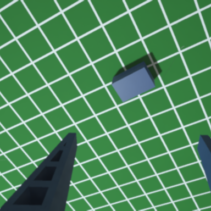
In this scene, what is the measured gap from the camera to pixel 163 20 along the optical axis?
22.2 cm

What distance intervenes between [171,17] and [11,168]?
273 mm

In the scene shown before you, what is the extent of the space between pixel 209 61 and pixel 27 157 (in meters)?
0.245

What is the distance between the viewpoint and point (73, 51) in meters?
0.246

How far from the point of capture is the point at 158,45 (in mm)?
233

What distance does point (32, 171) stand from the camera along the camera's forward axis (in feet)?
1.098

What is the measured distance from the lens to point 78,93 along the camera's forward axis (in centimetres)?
26.9

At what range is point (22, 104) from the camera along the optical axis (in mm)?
284

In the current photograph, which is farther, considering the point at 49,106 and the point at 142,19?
the point at 49,106

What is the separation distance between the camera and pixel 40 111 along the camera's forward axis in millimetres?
286

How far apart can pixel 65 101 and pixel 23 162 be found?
11.4 centimetres

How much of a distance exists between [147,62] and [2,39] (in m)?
0.144

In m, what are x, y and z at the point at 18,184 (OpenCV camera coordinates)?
(-0.121, 0.110, 0.351)

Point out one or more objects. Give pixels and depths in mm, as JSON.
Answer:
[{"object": "block", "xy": [133, 81], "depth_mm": 236}]

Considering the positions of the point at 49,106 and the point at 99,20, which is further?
the point at 49,106

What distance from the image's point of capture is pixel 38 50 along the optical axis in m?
0.250

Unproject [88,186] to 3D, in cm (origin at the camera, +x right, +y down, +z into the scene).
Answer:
(-2.3, 11.0, 33.7)
